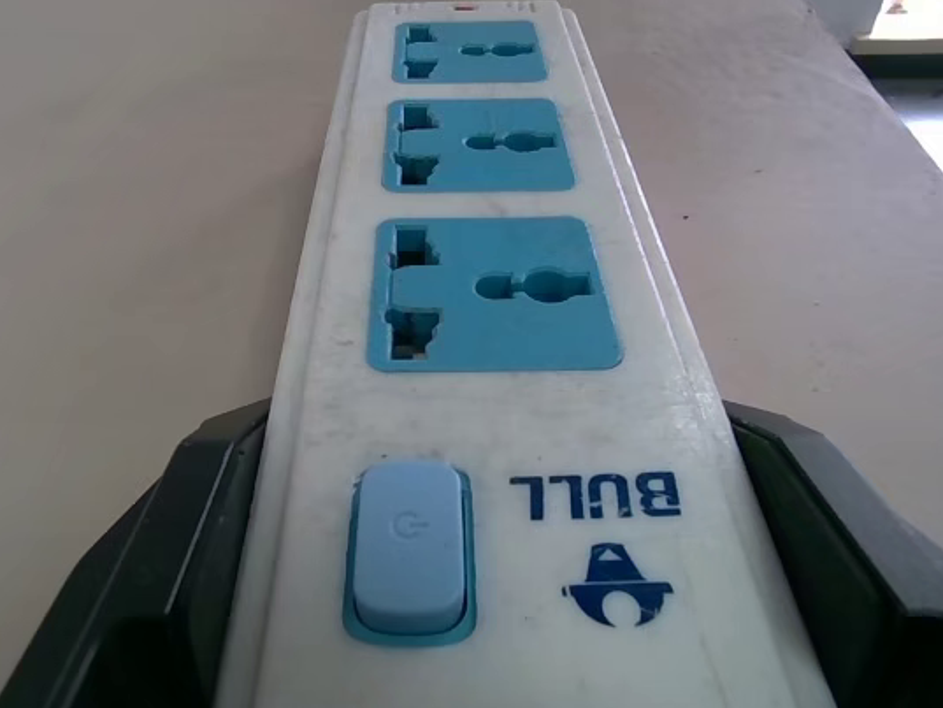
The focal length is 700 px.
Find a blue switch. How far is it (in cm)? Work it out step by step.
Location: (410, 552)
Edge pixels: (409, 461), (409, 643)
Span in pixels = 643 - 461 = 182 px
Real span ~ 1.9 cm
Depth = focal length * real span / span in pixels = 700 * 1.9 / 182 = 7.3 cm
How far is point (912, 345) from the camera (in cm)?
13.4
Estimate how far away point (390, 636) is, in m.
0.067
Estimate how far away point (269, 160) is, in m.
0.185
